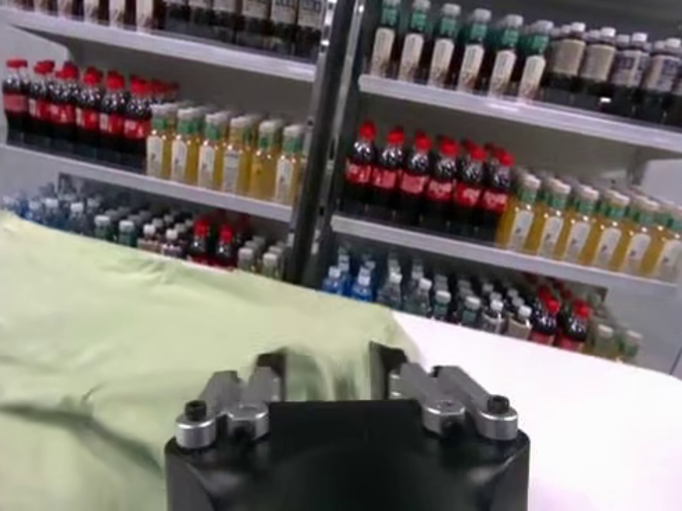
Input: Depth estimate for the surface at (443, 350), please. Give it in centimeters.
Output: 43.6 centimeters
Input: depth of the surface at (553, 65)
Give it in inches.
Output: 44.1 inches
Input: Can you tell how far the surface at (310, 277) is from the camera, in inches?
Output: 46.8 inches
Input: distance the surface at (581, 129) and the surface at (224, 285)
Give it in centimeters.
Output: 99.9 centimeters
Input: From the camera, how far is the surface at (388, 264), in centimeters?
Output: 131.6 centimeters
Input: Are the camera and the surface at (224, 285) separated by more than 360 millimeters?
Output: yep
